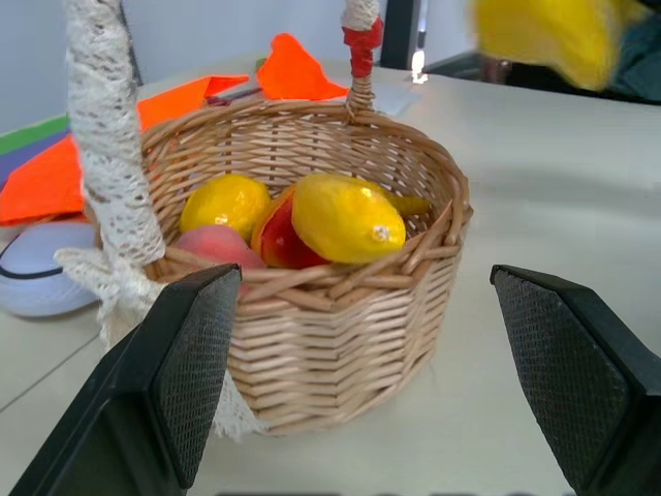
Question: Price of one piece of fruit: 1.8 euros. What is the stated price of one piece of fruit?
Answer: 1.8 euros

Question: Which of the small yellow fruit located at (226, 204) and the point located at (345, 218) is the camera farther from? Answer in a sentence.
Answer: The small yellow fruit is deeper.

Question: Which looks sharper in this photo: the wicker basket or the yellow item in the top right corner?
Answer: The wicker basket

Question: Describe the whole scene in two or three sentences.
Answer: A wicker basket holding several pieces of yellow, red and pink fruit stands on a pale tabletop, with white lace wrapped around its handle. Bright orange material and a rounded pale object lie behind it on the left, and a blurry yellow item shows at the top right. Two dark gripper fingers reach in from the lower left and right.

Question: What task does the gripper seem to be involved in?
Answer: It seems to be picking fruit out of the basket or placing fruit into it.

